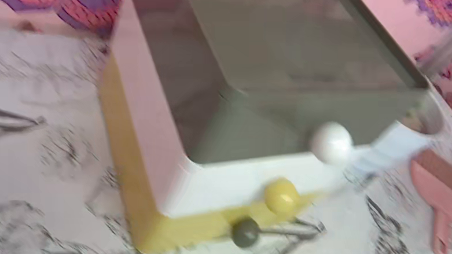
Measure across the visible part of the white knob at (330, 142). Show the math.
Real span ≈ 3.0 cm
Edge pixels: (317, 129), (347, 159)
Span in pixels = √((347 − 317)² + (159 − 129)²) = 42 px
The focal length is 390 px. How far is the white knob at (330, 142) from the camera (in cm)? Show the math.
Distance = focal length × real span ÷ span in pixels = 390 × 3.0 ÷ 42 = 27.9 cm
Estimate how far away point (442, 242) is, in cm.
52.5
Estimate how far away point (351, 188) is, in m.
0.527
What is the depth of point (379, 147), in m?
0.465
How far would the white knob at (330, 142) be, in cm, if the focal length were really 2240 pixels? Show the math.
Distance = focal length × real span ÷ span in pixels = 2240 × 3.0 ÷ 42 = 160.0 cm
